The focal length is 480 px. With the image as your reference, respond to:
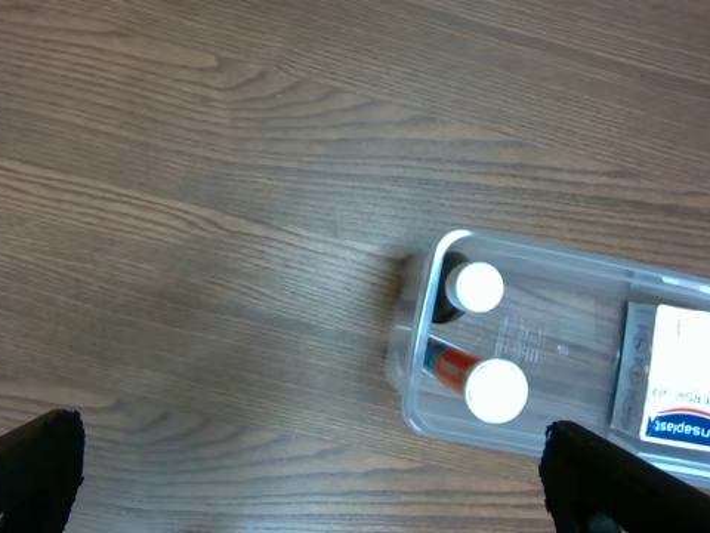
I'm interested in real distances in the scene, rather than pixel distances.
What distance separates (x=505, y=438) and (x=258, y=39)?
386 mm

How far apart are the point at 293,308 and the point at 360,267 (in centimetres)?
6.4

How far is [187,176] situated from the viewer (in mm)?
372

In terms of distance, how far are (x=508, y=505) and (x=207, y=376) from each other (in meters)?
0.272

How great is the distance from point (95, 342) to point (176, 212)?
11.9 cm

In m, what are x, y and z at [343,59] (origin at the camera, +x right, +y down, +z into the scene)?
(-0.010, -0.171, 0.399)

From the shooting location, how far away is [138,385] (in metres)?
0.359

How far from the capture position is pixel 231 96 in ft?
1.248

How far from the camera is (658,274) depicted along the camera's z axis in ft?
1.396

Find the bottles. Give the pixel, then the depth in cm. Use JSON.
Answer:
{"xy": [496, 391], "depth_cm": 26.4}

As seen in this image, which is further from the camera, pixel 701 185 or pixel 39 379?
pixel 701 185

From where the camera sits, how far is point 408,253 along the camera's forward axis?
40.4 cm

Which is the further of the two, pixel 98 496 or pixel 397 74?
pixel 397 74

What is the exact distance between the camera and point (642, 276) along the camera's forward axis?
432mm

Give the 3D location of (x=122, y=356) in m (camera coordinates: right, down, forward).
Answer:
(-0.181, 0.070, 0.357)

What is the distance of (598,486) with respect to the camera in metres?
0.081

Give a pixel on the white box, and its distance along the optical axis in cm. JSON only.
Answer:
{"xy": [694, 393], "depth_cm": 39.8}

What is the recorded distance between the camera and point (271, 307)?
0.381 m

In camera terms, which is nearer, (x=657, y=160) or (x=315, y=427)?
(x=315, y=427)

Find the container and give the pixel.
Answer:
[416,320]
